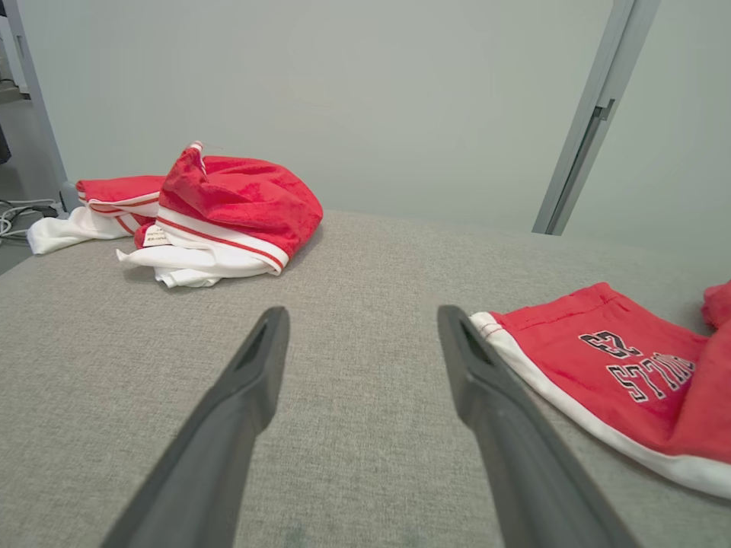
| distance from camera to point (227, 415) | 7.1 centimetres |
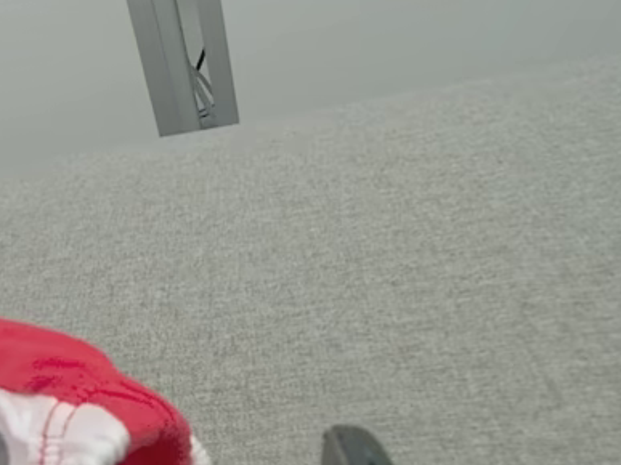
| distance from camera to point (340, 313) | 20.7 centimetres |
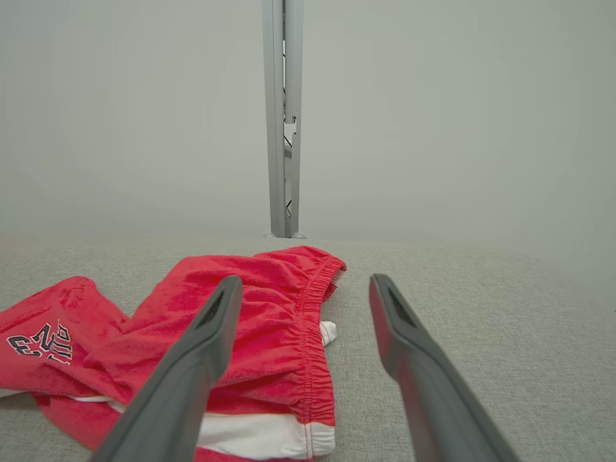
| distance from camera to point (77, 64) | 58.3 centimetres |
